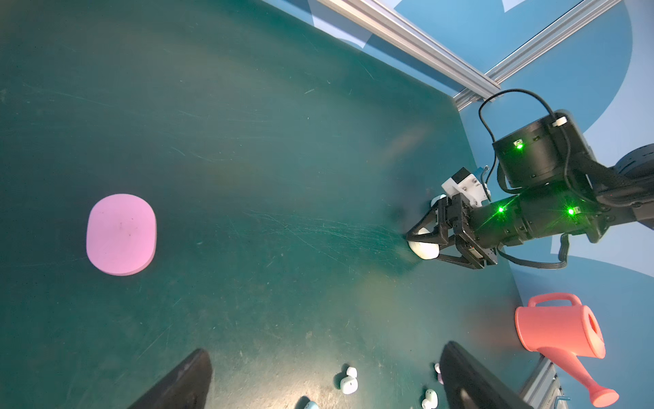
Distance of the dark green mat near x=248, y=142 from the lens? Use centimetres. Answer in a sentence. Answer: The distance from the camera to the dark green mat near x=248, y=142 is 27.6 centimetres.
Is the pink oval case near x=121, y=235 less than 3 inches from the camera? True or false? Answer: false
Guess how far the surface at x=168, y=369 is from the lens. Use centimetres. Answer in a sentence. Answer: The camera is separated from the surface at x=168, y=369 by 18.7 centimetres.
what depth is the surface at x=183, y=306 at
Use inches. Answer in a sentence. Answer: The surface at x=183, y=306 appears at a camera distance of 8.0 inches.
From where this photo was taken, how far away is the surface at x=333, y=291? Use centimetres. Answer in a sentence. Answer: Looking through the camera, the surface at x=333, y=291 is about 29.0 centimetres away.
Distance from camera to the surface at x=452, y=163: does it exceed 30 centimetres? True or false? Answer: true
